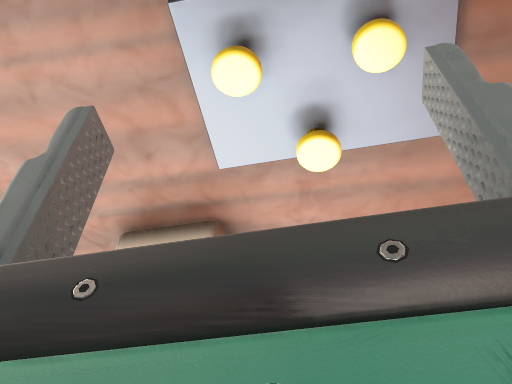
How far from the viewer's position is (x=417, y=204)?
0.457m

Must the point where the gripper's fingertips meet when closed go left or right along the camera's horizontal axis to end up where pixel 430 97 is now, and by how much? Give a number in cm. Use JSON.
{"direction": "right", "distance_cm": 5.5}

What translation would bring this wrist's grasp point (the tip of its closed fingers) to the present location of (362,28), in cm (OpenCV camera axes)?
(7.1, -7.8, 15.2)

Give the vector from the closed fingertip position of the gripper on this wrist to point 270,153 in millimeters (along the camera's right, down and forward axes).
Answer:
(12, -2, 245)

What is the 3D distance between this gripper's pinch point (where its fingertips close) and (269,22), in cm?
19.3

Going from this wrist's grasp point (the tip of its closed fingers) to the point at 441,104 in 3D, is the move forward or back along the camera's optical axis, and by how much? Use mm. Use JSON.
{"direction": "back", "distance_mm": 25}

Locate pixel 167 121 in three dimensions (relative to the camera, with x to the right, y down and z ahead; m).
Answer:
(-0.075, -0.060, 0.398)

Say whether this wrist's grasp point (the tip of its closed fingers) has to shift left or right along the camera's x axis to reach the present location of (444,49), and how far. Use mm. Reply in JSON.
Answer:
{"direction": "right", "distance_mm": 57}

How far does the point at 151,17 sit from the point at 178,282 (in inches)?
12.13

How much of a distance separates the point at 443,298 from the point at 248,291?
0.028 m

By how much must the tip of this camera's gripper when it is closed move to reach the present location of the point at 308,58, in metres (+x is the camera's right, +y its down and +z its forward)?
(0.039, -0.069, 0.188)

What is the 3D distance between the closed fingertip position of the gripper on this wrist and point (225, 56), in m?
0.172

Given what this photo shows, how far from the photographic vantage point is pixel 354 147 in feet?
1.319

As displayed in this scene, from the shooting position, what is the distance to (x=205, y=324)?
68mm

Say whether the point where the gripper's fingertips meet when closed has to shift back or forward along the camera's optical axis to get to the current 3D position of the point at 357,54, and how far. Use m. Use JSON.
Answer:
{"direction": "forward", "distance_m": 0.157}

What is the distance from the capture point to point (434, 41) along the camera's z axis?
0.341m

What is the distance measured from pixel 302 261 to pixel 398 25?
0.281m

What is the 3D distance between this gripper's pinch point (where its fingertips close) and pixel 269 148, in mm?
242

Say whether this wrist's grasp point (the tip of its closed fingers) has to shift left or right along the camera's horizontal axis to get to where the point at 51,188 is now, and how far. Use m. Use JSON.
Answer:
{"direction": "left", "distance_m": 0.056}

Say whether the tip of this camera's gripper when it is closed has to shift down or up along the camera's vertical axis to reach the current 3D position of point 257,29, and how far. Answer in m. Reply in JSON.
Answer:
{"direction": "up", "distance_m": 0.086}
